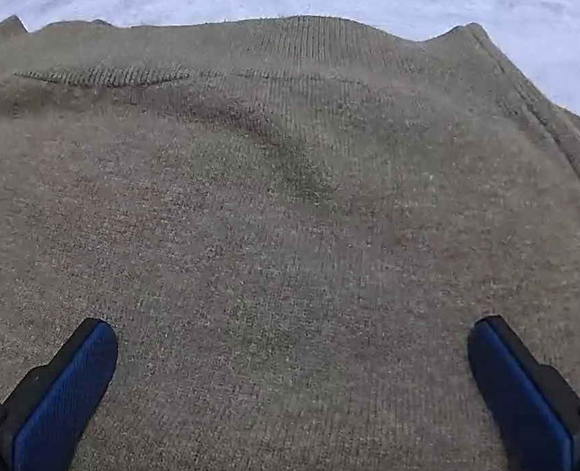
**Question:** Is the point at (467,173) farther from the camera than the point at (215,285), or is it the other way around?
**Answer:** point at (467,173)

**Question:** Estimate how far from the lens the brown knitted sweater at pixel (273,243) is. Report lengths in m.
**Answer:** 0.120

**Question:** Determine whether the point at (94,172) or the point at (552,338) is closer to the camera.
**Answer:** point at (552,338)

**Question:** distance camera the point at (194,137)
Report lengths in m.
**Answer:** 0.147

